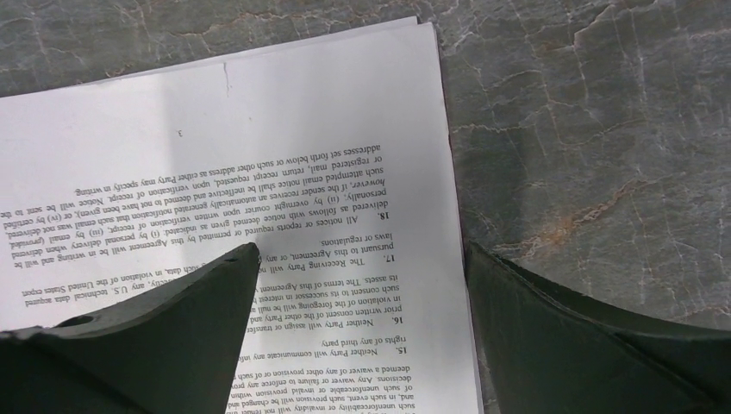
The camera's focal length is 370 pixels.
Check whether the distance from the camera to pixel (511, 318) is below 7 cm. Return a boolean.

false

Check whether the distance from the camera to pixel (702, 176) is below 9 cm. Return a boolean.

false

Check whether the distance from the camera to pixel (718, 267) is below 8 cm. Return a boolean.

false

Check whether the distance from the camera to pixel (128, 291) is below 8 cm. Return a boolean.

false

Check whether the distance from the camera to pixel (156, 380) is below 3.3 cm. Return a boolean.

false

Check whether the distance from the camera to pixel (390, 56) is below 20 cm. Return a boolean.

true

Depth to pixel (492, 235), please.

15.2 cm

